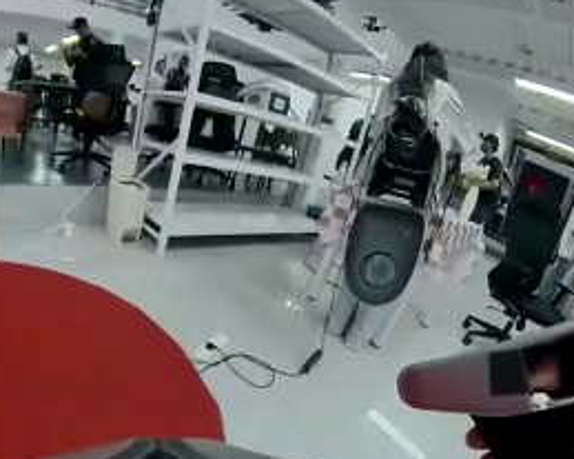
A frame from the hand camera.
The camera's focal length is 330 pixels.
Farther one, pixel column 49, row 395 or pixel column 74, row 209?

pixel column 74, row 209

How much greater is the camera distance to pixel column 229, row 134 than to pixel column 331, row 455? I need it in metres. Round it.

2.0

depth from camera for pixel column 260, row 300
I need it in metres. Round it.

1.9

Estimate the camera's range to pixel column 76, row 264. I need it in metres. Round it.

1.5

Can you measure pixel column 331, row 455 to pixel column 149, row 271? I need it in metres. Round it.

1.3

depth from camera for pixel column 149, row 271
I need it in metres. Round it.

1.8

